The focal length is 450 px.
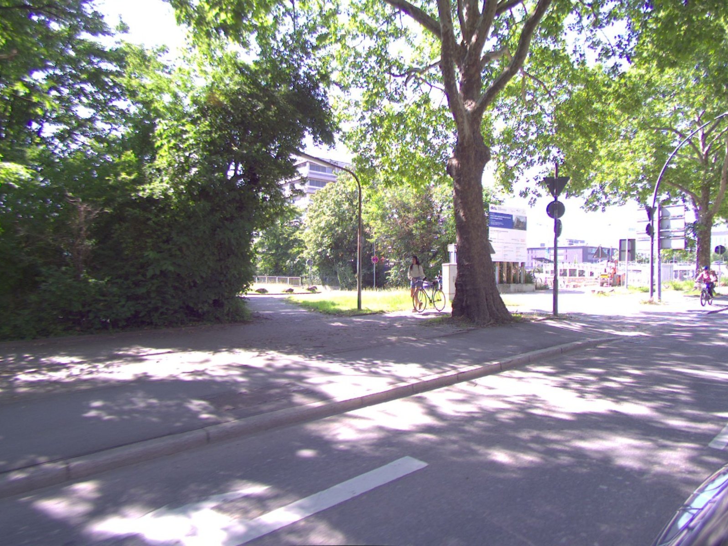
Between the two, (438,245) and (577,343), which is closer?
(577,343)

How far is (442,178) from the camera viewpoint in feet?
61.7

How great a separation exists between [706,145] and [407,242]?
20382 millimetres

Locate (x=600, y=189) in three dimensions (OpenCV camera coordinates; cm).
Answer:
(1562, -530, 3058)

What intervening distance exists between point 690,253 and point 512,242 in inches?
443

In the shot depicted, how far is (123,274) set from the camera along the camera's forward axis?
9.69 meters

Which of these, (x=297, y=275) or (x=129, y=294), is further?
(x=297, y=275)

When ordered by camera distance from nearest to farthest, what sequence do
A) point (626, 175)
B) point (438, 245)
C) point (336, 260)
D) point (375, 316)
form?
point (375, 316) → point (626, 175) → point (438, 245) → point (336, 260)

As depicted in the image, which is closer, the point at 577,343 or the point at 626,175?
the point at 577,343

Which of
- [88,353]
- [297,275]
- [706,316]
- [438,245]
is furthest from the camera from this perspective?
[297,275]

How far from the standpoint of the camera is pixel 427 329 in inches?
398

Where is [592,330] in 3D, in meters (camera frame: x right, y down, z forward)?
(5.64, 1.37, 11.48)

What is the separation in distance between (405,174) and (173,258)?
1093 cm

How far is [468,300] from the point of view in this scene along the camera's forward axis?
38.9 feet

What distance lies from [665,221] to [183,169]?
905 inches

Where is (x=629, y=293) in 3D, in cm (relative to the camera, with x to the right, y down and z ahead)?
(1510, 114, 2643)

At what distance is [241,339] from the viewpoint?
28.0 feet

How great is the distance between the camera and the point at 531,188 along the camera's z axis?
771 inches

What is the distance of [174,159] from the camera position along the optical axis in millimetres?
9317

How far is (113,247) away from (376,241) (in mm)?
29437

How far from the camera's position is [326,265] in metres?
47.3

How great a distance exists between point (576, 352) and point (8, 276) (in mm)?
11244

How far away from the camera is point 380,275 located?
4634 centimetres
